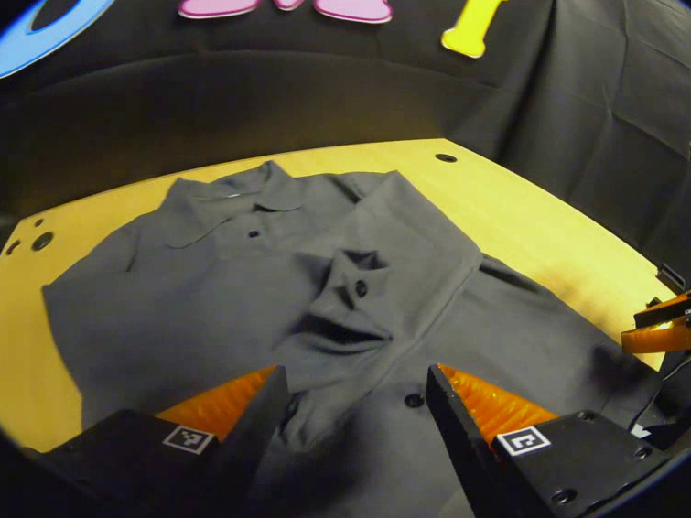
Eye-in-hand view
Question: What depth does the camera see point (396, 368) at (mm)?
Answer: about 200mm

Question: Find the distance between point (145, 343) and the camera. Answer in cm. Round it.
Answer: about 20cm

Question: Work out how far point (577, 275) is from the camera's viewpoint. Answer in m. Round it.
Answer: about 0.31m

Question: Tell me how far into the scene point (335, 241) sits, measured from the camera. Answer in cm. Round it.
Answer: about 31cm

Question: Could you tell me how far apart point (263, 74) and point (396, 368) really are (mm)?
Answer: about 496mm

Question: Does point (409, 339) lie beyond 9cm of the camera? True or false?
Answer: true

